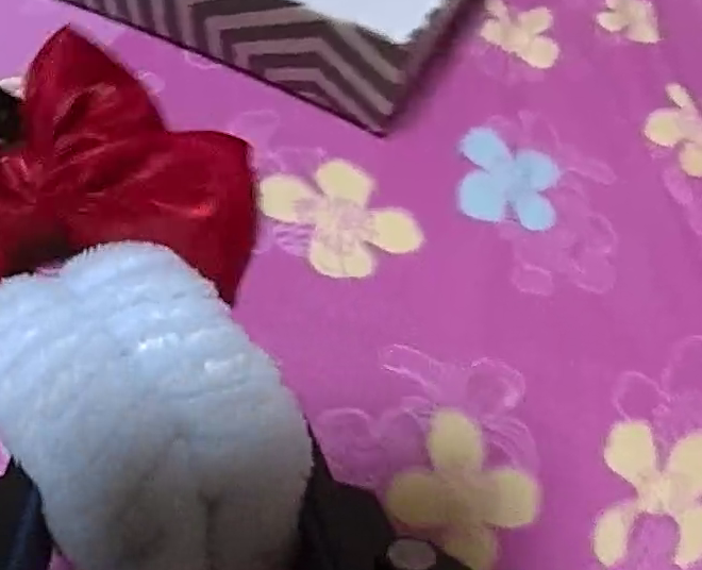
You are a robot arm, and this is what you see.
What depth does the camera see the cloth at 667,173 at? [m] Tell me briefly.
Answer: 0.212 m from the camera.
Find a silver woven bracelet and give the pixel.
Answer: I don't see the silver woven bracelet anywhere in the frame.
